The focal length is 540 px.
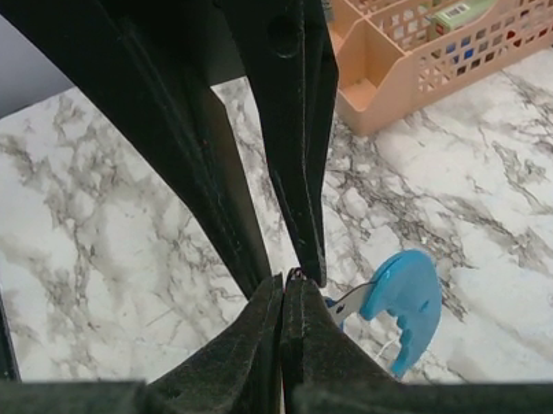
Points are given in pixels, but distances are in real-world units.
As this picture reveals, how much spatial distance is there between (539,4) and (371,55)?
202 mm

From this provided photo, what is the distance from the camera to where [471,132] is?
60.1 cm

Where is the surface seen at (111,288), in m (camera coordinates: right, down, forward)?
(-0.166, 0.083, 0.557)

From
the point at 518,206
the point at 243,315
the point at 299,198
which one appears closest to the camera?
the point at 243,315

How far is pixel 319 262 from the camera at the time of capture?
0.16 metres

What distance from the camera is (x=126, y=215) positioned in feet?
2.00

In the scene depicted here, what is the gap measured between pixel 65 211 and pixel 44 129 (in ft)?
0.50

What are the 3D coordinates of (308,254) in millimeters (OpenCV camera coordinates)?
(9, 14, 159)

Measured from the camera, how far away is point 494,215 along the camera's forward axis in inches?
20.93

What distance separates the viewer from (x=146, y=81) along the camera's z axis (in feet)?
0.42

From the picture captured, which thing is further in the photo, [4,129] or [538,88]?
[4,129]

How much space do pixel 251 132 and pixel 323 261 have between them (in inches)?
19.79

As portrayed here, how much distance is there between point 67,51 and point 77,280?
488mm

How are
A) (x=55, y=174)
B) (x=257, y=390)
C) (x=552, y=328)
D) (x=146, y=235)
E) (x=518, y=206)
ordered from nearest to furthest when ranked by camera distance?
(x=257, y=390), (x=552, y=328), (x=518, y=206), (x=146, y=235), (x=55, y=174)

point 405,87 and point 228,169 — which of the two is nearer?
point 228,169

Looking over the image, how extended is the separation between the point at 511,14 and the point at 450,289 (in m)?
0.33

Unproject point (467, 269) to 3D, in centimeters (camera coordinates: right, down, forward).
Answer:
(18.2, 6.0, 50.3)

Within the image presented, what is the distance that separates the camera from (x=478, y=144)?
589 millimetres

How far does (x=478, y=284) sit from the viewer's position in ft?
1.61

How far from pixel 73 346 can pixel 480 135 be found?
0.48m

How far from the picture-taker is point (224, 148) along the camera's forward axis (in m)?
0.17

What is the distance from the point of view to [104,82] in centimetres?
12.9

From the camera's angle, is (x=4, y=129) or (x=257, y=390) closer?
(x=257, y=390)
